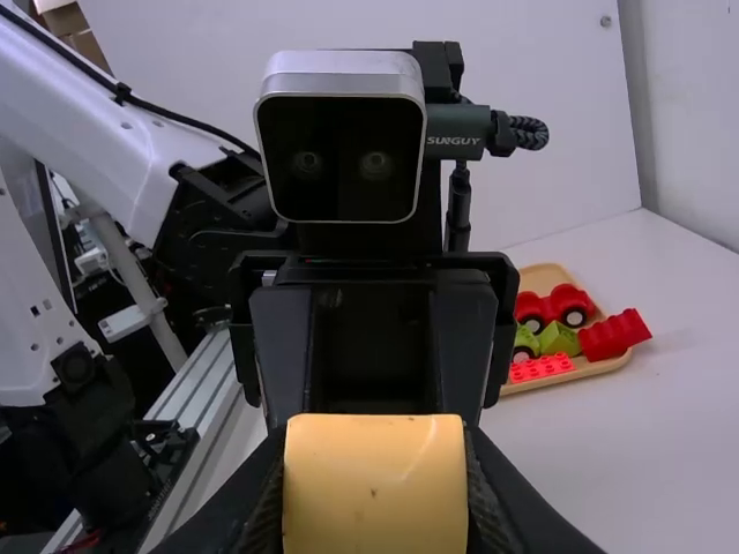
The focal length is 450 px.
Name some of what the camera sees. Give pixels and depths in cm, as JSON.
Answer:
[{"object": "block", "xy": [375, 483], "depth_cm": 7.7}]

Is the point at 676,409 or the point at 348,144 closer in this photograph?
the point at 348,144

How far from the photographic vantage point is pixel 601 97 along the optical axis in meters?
0.689

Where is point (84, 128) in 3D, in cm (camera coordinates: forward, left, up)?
(23.7, 15.2, 8.1)

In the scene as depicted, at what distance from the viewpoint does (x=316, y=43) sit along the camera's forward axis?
2.134 ft

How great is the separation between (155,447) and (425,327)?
1.505 ft

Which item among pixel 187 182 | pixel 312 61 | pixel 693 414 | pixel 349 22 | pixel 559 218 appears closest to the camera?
pixel 312 61

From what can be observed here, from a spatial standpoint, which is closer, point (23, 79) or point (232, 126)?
point (23, 79)

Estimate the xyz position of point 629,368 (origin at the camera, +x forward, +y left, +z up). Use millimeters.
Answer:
(439, -253, -84)

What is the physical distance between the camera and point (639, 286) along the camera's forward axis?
1.838ft

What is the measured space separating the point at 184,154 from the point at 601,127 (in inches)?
26.61

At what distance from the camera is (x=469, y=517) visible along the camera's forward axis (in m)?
0.078

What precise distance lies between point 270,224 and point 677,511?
0.329 metres

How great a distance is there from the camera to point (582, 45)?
65.8 cm

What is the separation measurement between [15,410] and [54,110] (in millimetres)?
240

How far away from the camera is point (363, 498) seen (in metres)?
0.077

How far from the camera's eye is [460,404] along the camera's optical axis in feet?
0.381

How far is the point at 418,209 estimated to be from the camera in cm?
15.7
